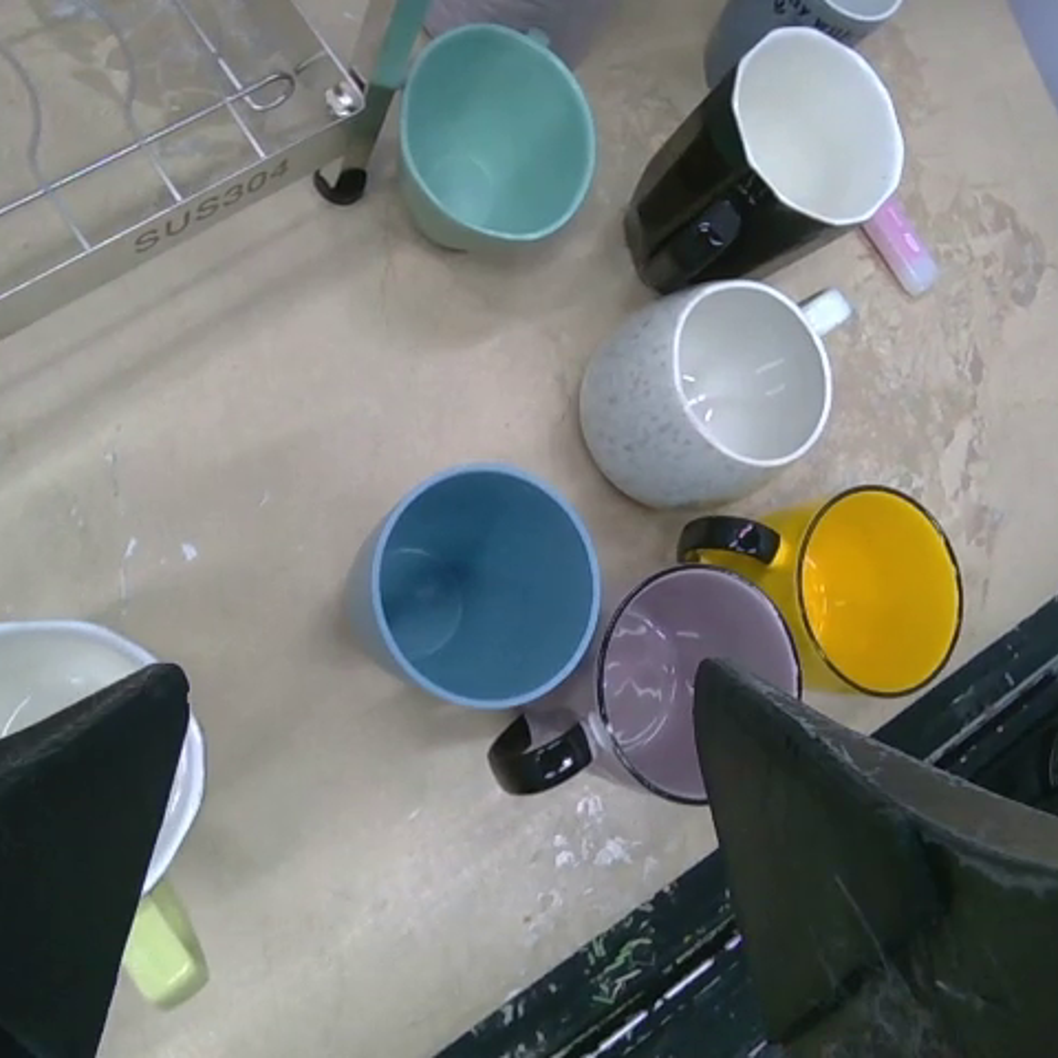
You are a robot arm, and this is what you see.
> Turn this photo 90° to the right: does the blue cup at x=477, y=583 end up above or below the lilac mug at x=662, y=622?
above
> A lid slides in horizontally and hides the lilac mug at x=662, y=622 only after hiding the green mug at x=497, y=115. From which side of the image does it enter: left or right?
left
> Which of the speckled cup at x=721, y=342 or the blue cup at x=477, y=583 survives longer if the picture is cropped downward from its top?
the blue cup
